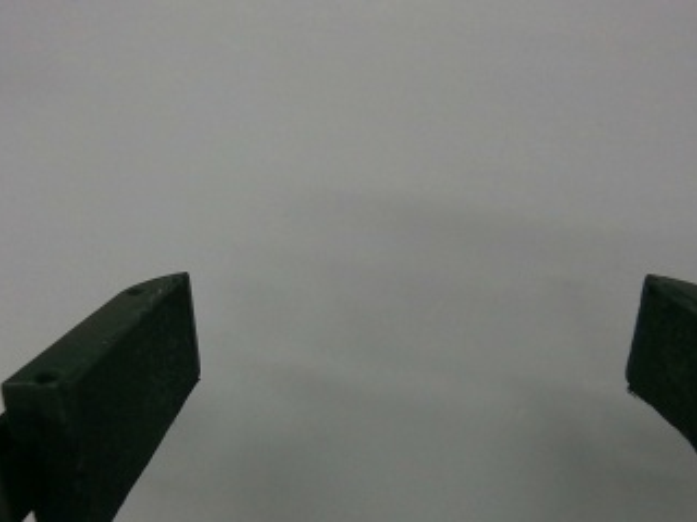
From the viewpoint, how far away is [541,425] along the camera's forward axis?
0.108 meters

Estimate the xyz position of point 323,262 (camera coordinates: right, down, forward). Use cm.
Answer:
(-0.7, 0.0, 14.1)

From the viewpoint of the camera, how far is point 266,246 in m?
0.146

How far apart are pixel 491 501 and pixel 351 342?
0.049 meters

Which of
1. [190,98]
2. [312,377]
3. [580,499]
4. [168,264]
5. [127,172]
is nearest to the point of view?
[580,499]

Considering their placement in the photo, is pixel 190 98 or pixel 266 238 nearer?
pixel 266 238

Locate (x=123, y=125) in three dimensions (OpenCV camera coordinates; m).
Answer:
(-0.088, -0.053, 0.188)

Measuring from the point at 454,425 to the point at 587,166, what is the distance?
0.341 ft

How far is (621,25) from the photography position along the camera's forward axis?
8.54 inches

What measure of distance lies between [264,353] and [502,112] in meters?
0.128

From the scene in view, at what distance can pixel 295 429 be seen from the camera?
11.2 centimetres

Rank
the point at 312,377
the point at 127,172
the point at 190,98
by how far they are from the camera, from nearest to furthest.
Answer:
the point at 312,377 < the point at 127,172 < the point at 190,98

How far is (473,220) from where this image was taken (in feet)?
0.482

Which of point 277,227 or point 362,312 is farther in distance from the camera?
point 277,227

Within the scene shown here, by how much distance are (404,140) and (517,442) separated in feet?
0.362

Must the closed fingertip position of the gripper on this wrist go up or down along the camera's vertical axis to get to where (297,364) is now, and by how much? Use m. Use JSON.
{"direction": "down", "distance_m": 0.020}

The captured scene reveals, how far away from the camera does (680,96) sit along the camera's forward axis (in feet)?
0.590

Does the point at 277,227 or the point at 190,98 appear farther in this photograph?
the point at 190,98

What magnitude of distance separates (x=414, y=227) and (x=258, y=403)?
69mm

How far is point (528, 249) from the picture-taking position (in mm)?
139

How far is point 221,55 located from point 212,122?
0.168ft

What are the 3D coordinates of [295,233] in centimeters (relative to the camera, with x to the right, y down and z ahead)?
(-1.6, -0.8, 14.9)

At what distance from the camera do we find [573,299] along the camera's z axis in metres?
0.127

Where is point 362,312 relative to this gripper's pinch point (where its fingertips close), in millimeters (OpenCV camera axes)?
(-10, 8, 18)

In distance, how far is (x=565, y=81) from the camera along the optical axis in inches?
7.49

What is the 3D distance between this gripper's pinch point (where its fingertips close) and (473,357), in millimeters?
27

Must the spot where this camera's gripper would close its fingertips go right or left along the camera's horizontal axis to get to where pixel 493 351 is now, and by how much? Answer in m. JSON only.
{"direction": "right", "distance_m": 0.023}
